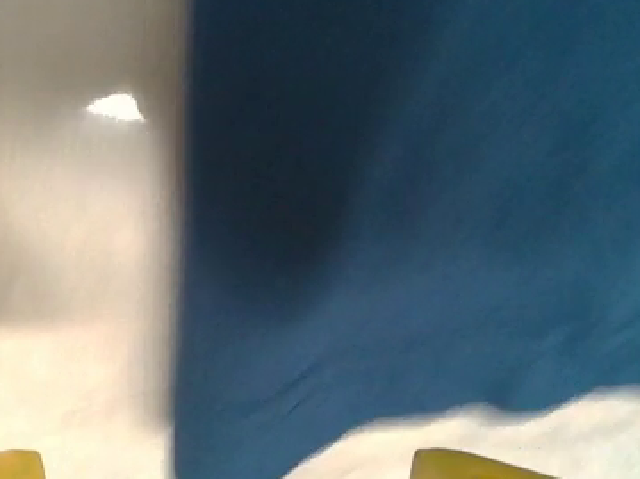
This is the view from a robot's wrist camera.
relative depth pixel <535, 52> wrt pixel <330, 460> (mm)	-50
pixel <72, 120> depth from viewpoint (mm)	87
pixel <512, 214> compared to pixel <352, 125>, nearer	pixel <352, 125>
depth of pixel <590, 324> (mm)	159
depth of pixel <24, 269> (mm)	98
